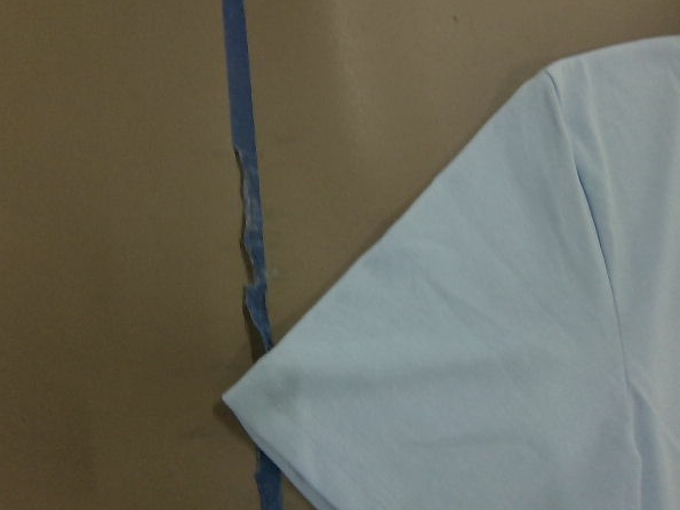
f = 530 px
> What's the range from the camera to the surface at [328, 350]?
21.6 centimeters
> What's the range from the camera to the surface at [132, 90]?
22.4 centimeters
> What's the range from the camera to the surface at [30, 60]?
21.4 centimeters
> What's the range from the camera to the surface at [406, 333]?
23.1 centimeters
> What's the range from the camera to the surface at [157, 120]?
22.4 centimeters
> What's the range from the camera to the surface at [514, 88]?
29.7 centimeters
